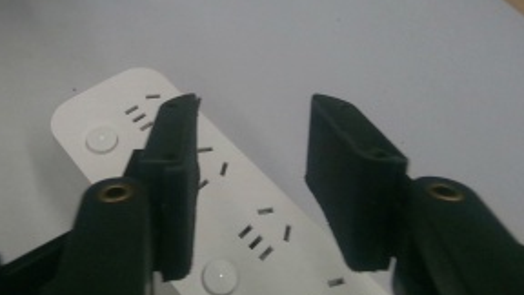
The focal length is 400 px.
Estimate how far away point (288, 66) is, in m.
0.294
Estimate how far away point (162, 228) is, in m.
0.075
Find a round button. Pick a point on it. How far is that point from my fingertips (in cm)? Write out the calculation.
Where the fingertips would meet: pixel (241, 124), depth ~ 11.2 cm
Round button: pixel (221, 272), depth ~ 16.5 cm
Forward = object depth - fingertip depth = 16.5 - 11.2 = 5.3 cm
Right of the fingertips ~ -0.4 cm
Down from the fingertips ~ 6.5 cm
Distance = sqrt(forward**2 + right**2 + down**2) = sqrt(5.3**2 + (-0.4)**2 + 6.5**2) = 8.4 cm
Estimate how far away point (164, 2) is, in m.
0.317
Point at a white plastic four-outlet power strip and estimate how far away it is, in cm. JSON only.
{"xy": [272, 274], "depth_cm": 16.9}
